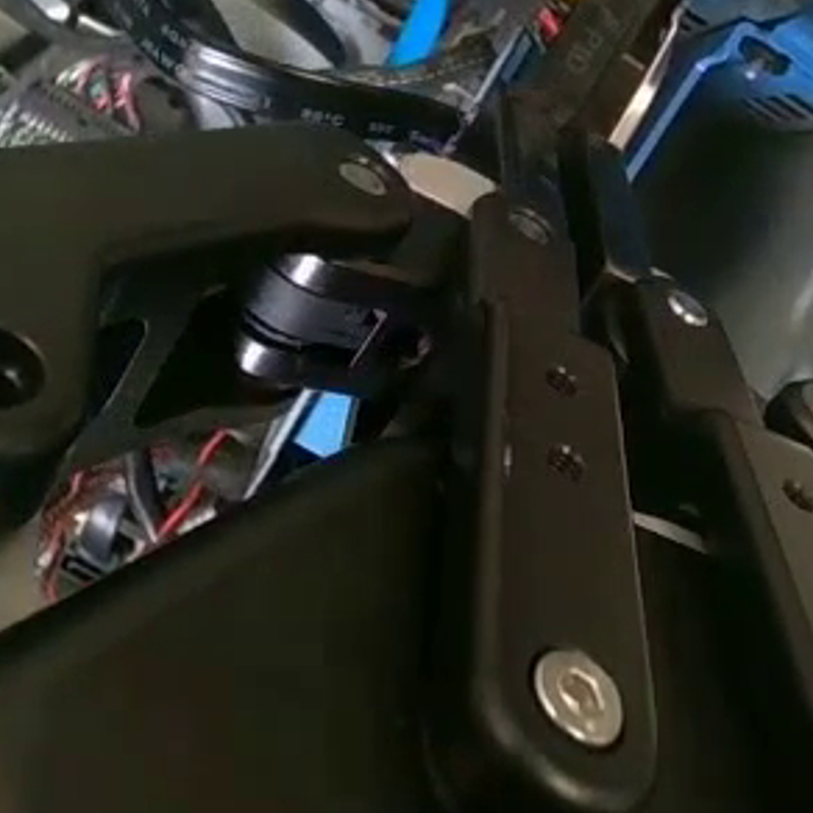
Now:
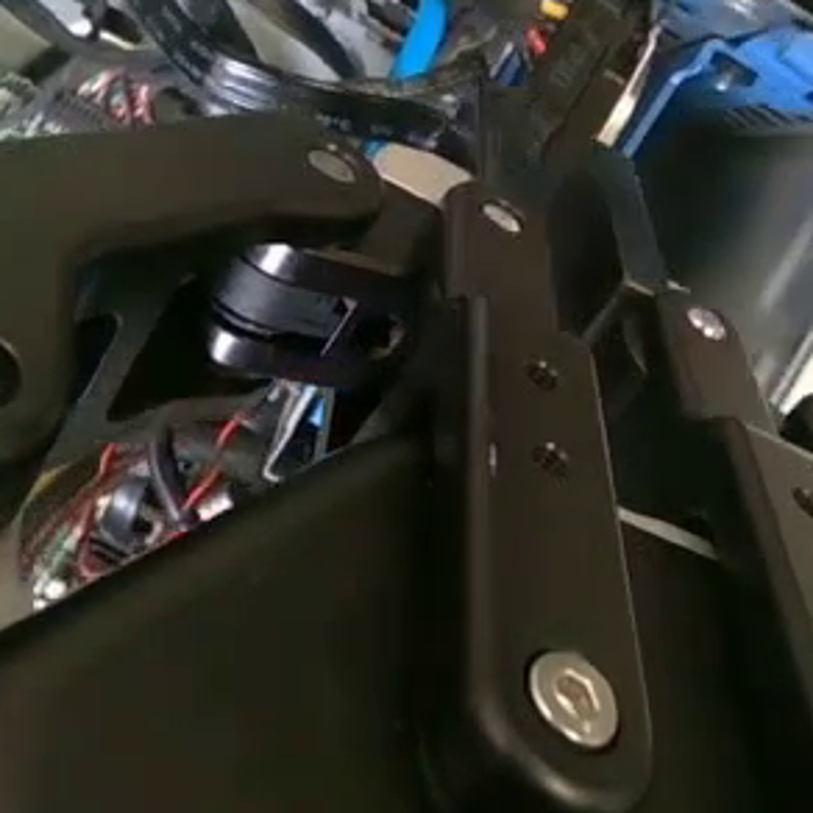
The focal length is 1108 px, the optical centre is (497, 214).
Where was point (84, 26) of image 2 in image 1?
[63, 10]
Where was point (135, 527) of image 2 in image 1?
[114, 544]
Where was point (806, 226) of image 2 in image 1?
out of view
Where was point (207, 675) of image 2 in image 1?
on the gripper
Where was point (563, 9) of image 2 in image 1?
out of view
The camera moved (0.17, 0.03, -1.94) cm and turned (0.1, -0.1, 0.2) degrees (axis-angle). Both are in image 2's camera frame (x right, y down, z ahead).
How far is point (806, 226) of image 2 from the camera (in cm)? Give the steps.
In image 1: out of view, so can't triangulate
Estimated depth ~ 22.2 cm
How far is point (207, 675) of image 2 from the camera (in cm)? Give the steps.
In image 1: it moves with the camera, so can't triangulate
Estimated depth ~ 6.3 cm
